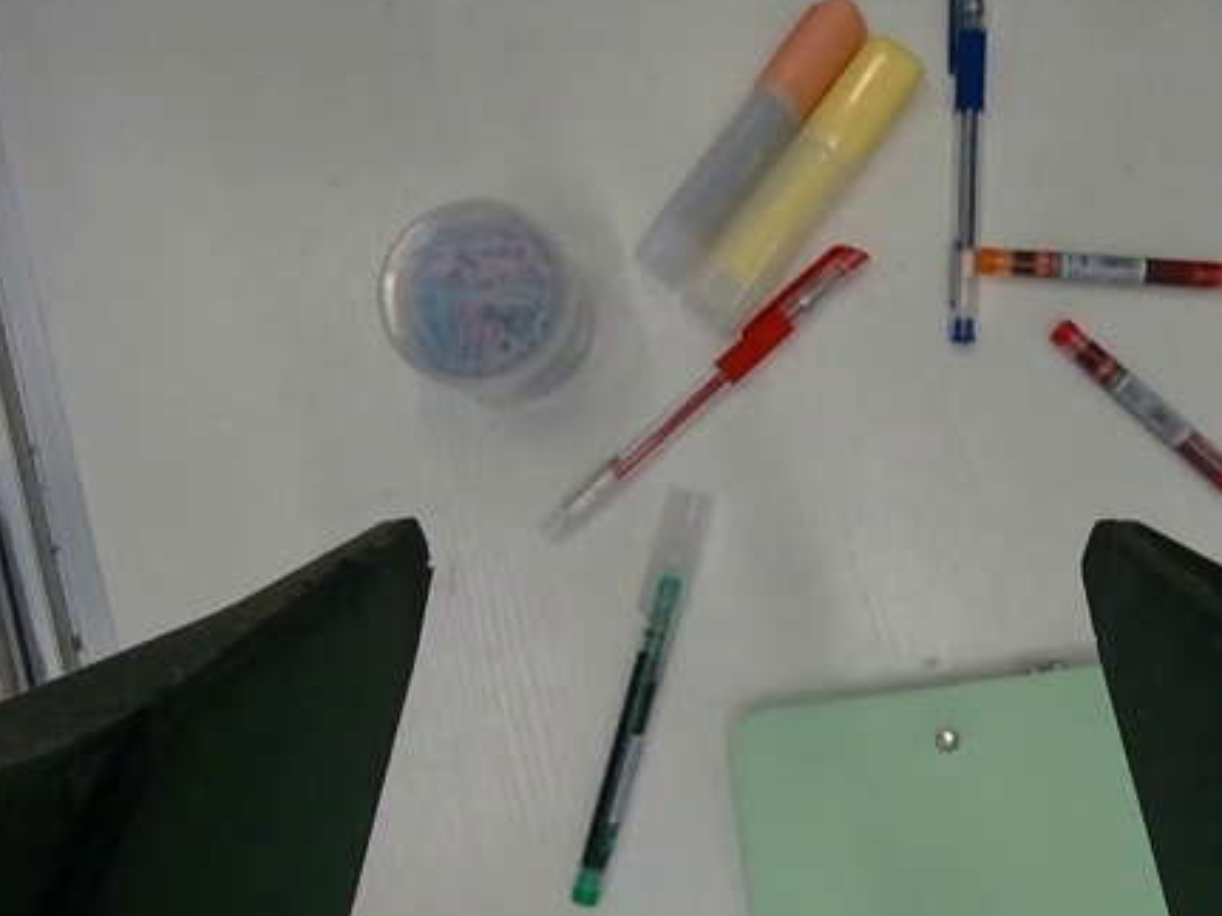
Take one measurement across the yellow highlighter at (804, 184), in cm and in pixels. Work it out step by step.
Actual size: about 11.6 cm
Opposite edges: (708, 318), (902, 49)
Size in the image = sqrt((902 - 708)^2 + (318 - 49)^2) = 332 px
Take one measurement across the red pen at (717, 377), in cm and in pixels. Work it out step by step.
Actual size: about 14.4 cm
Opposite edges: (553, 532), (854, 249)
Size in the image = sqrt((854 - 553)^2 + (532 - 249)^2) = 413 px
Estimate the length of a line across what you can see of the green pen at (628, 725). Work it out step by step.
Actual size: about 14.0 cm
Opposite edges: (580, 902), (692, 492)
Size in the image = sqrt((692 - 580)^2 + (902 - 492)^2) = 425 px
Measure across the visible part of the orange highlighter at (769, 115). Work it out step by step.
Actual size: about 11.7 cm
Opposite edges: (655, 273), (852, 2)
Size in the image = sqrt((852 - 655)^2 + (273 - 2)^2) = 335 px
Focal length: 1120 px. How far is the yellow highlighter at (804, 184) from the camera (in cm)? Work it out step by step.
Distance from the camera = focal length * actual size / size in the image = 1120 * 11.6 / 332 = 39.1 cm
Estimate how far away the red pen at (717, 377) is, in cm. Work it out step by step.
Distance from the camera = focal length * actual size / size in the image = 1120 * 14.4 / 413 = 39.1 cm
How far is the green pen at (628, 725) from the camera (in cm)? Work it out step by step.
Distance from the camera = focal length * actual size / size in the image = 1120 * 14.0 / 425 = 36.9 cm
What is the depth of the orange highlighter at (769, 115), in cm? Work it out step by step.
Distance from the camera = focal length * actual size / size in the image = 1120 * 11.7 / 335 = 39.1 cm
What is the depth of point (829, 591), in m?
0.385
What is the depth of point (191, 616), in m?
0.381
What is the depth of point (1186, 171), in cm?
40.4
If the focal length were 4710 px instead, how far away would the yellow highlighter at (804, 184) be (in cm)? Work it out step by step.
Distance from the camera = focal length * actual size / size in the image = 4710 * 11.6 / 332 = 164.6 cm
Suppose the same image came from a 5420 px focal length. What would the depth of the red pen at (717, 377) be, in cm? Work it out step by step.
Distance from the camera = focal length * actual size / size in the image = 5420 * 14.4 / 413 = 189.0 cm
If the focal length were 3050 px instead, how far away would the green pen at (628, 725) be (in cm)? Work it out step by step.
Distance from the camera = focal length * actual size / size in the image = 3050 * 14.0 / 425 = 100.5 cm
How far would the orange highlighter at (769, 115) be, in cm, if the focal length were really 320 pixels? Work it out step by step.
Distance from the camera = focal length * actual size / size in the image = 320 * 11.7 / 335 = 11.2 cm
